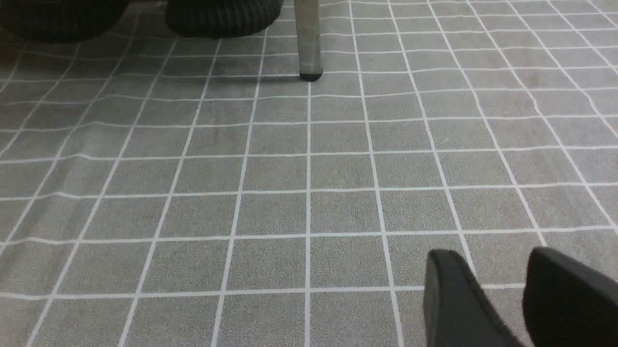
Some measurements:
> Find out if the shelf leg is farther than 30 inches from the camera
(yes/no)
no
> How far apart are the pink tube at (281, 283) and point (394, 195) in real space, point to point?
I don't see any pink tube in this image.
